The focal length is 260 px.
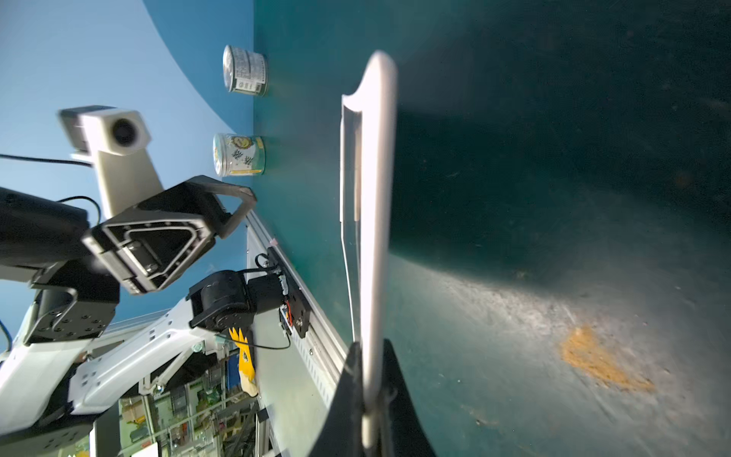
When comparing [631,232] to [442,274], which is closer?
[631,232]

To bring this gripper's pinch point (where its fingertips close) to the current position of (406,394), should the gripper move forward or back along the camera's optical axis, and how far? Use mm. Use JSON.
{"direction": "back", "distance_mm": 26}

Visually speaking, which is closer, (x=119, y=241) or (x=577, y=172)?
(x=577, y=172)

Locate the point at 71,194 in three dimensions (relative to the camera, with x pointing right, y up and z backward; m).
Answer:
(-0.582, 0.035, -0.506)

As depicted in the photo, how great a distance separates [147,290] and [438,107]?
0.895ft

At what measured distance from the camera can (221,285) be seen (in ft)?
1.378

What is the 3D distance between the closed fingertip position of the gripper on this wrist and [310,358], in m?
0.395

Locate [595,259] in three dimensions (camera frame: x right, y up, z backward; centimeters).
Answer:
(11.9, -2.2, -13.3)

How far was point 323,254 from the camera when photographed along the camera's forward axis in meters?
0.364

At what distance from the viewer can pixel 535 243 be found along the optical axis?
154mm

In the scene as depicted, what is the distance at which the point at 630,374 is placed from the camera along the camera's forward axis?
127mm

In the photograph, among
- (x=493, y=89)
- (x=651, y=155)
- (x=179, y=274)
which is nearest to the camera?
(x=651, y=155)

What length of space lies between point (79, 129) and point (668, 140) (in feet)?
1.187

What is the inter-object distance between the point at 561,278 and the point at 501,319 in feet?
0.155

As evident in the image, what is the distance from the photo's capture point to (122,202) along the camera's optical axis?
20.5 centimetres

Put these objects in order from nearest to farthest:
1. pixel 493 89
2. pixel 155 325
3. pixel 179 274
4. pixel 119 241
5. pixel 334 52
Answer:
pixel 493 89
pixel 119 241
pixel 179 274
pixel 334 52
pixel 155 325

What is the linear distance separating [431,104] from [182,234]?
0.224 meters

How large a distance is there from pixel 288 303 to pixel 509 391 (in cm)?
38.3

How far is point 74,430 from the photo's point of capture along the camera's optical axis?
13.77 inches

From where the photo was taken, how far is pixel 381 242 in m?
0.067

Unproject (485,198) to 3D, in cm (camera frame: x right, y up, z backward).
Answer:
(8.2, 1.0, -17.5)

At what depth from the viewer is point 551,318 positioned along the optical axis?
0.494ft

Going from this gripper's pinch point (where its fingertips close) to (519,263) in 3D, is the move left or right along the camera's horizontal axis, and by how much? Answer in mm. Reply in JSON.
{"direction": "right", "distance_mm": 97}

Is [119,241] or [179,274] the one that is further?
[179,274]

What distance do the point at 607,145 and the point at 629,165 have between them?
0.013 m

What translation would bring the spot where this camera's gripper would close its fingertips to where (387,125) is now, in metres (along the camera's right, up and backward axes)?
(0.005, 0.070, 0.035)

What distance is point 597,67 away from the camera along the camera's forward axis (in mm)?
126
